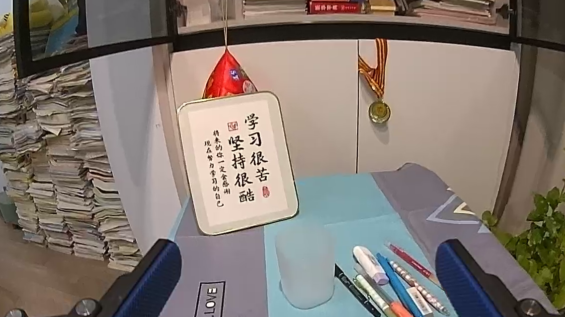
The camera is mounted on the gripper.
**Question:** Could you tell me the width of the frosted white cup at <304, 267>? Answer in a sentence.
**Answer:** The real-world width of the frosted white cup at <304, 267> is close to 0.069 m.

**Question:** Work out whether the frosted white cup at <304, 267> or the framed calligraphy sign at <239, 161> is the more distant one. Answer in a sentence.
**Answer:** When the frosted white cup at <304, 267> and the framed calligraphy sign at <239, 161> are compared by camera distance, the farther is the framed calligraphy sign.

